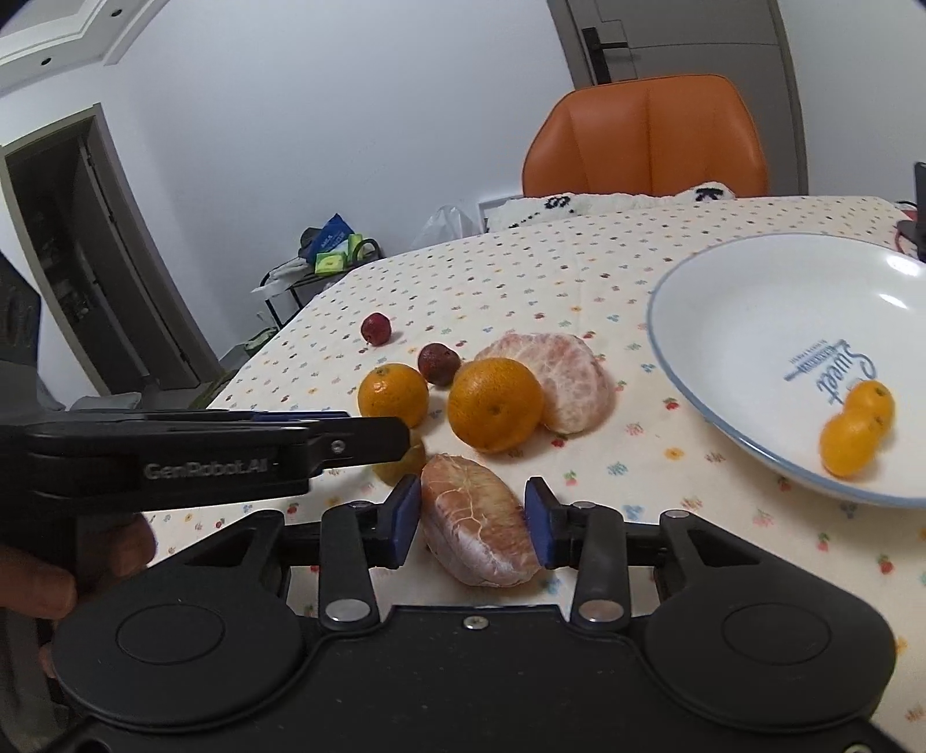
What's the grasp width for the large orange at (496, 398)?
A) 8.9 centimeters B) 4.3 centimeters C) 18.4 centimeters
B) 4.3 centimeters
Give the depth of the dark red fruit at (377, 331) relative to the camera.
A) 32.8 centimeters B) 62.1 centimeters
A) 32.8 centimeters
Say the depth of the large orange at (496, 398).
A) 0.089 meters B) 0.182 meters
B) 0.182 meters
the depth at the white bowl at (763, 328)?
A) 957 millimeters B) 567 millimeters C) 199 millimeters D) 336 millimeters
C) 199 millimeters
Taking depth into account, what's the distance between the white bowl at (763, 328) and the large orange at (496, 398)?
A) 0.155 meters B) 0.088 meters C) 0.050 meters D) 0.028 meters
A) 0.155 meters
